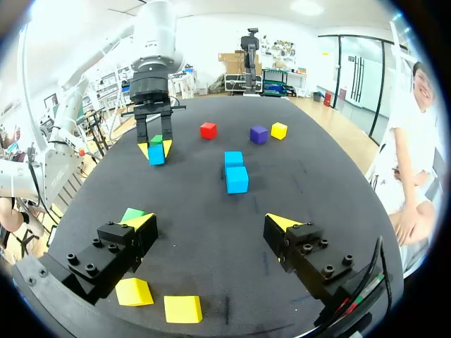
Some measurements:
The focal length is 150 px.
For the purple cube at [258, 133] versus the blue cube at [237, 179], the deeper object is the purple cube.
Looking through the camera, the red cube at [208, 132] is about 14 in away.
